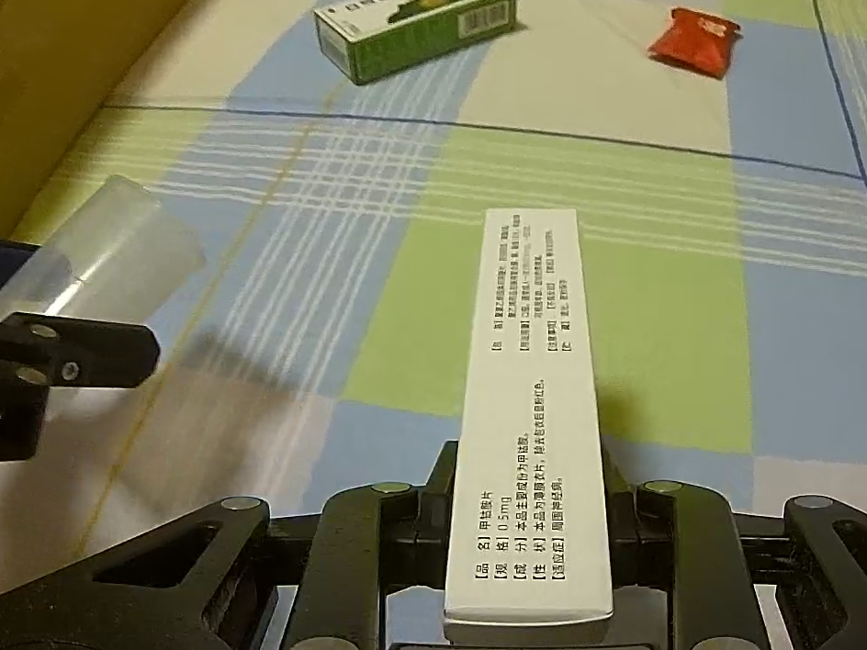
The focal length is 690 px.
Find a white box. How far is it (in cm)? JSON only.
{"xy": [529, 391], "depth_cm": 11.2}
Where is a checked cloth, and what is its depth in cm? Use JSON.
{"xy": [618, 98], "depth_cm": 36.9}
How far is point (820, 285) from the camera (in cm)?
28.0
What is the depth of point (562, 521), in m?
0.09
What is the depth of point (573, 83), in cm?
37.9
